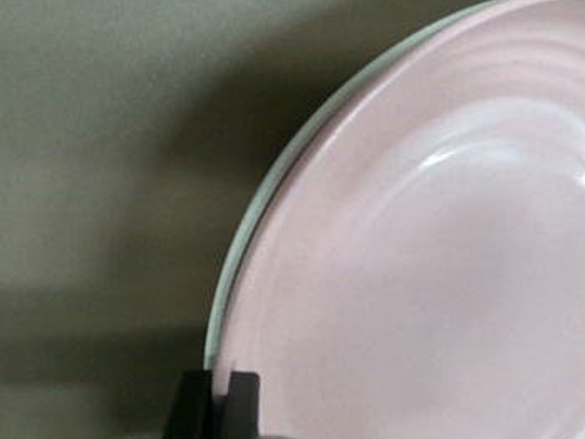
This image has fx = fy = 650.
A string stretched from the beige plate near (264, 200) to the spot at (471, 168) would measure 6.6cm.
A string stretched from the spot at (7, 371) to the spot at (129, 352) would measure 3.3cm.
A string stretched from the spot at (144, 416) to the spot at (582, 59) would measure 16.0cm.
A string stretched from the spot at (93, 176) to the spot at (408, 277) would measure 9.2cm.
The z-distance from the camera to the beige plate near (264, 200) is 15.3cm.
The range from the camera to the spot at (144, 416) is 19.2cm.
